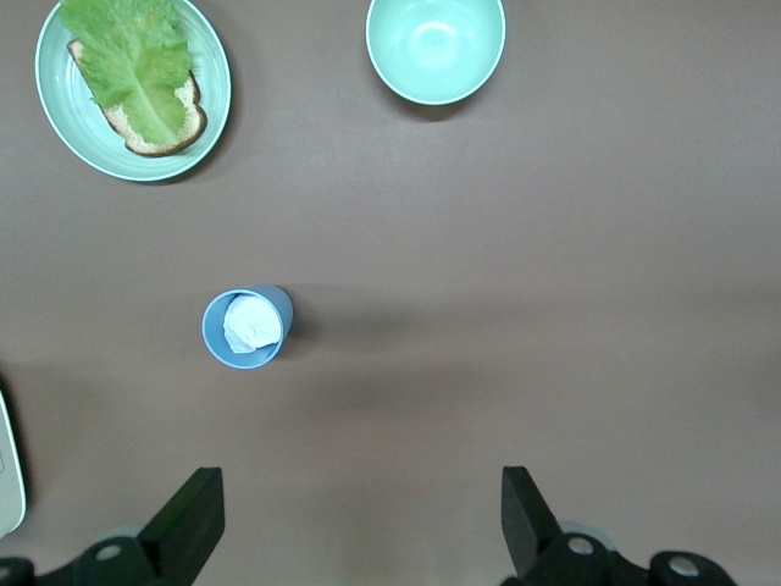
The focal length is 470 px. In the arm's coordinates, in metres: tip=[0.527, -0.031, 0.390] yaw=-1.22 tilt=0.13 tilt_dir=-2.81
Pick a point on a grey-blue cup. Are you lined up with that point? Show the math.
Grey-blue cup: at (212, 326)
Going straight down, the gripper lands at: (385, 279)
Error right in the picture ≈ -0.172 m
Error up in the picture ≈ -0.029 m
Picture right, in the arm's axes = (cos(yaw), sin(yaw)) = (cos(-1.22), sin(-1.22)) = (0.344, -0.939)
Picture up, in the arm's axes = (-sin(yaw), cos(yaw)) = (0.939, 0.344)
Move = error right × picture right + error up × picture up = -0.172 × (0.344, -0.939) + (-0.029) × (0.939, 0.344) = (-0.086, 0.152) m
New position = tip + move = (0.527, -0.031) + (-0.086, 0.152) = (0.441, 0.121) m
Length of the move = √((-0.086)² + 0.152²) = 0.175 m
Lined up (within 0.02 m)? 0.175 ≥ 0.02, so no
